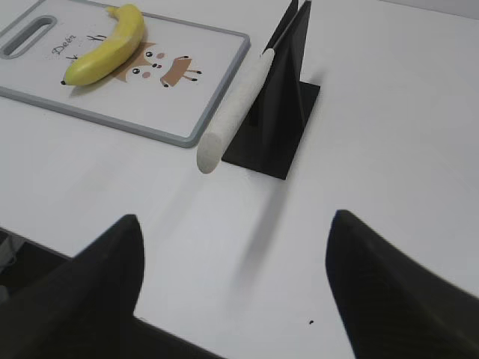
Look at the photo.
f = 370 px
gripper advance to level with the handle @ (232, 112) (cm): 16.1
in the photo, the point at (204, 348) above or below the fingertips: below
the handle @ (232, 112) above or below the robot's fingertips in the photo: above
